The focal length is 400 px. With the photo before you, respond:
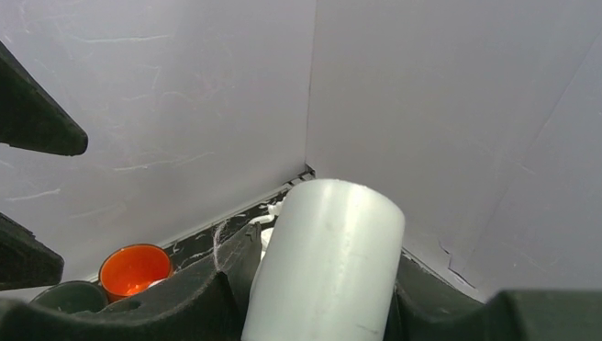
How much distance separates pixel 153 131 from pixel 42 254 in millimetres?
496

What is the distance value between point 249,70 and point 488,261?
0.492m

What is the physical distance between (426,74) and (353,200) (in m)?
0.529

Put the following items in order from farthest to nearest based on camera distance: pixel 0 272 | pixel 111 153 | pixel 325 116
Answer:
1. pixel 325 116
2. pixel 111 153
3. pixel 0 272

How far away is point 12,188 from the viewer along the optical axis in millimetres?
528

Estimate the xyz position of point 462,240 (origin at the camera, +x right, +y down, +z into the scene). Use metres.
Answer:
(0.264, 0.114, 0.625)

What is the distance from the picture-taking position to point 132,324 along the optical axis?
0.160 ft

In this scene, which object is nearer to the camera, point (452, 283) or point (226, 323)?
point (226, 323)

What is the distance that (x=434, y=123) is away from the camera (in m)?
0.596

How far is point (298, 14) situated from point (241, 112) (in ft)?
0.624

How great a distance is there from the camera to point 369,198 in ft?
0.339

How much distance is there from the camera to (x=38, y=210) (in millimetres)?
562

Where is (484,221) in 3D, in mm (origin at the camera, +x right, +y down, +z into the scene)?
(280, 78, 583)

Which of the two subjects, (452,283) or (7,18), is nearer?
(7,18)

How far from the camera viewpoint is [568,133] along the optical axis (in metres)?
0.457

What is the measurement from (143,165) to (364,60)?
390mm

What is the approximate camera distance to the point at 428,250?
680 mm

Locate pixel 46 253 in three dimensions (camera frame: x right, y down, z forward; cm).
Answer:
(-8.9, 2.9, 14.4)

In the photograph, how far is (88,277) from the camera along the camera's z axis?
66.7 cm

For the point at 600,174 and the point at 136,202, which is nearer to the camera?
the point at 600,174

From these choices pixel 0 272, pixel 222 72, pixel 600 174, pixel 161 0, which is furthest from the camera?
pixel 222 72

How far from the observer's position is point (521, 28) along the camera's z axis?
1.511ft

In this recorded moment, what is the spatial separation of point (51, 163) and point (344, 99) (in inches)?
18.05
